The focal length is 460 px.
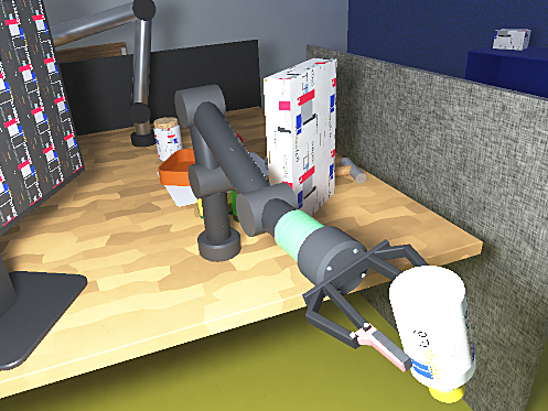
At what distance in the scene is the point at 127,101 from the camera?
160.2cm

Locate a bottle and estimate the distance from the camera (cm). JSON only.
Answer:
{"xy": [434, 328], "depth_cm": 33.4}

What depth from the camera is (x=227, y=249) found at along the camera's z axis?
0.824m

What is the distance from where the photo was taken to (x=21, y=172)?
0.726 m

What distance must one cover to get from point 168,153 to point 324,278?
0.914m

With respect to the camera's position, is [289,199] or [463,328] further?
[289,199]

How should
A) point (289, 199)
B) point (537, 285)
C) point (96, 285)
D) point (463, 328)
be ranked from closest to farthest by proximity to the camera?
1. point (463, 328)
2. point (289, 199)
3. point (96, 285)
4. point (537, 285)

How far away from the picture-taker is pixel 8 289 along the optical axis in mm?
714

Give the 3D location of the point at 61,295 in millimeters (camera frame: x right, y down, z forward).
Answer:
(-354, 150, 744)

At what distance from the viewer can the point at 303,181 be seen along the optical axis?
2.979 ft

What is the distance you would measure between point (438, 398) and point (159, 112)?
146.8cm

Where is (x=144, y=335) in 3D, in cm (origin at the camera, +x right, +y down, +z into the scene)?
(-19.1, 19.2, 66.8)

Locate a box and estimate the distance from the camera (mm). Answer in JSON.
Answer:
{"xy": [302, 130], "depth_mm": 860}

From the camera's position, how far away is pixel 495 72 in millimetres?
2223

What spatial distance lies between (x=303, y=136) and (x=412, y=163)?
0.593 m

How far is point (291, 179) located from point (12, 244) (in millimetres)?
592

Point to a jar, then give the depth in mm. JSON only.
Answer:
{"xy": [167, 137], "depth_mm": 1265}

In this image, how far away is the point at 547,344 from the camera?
155.7 centimetres

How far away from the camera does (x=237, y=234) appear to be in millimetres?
853
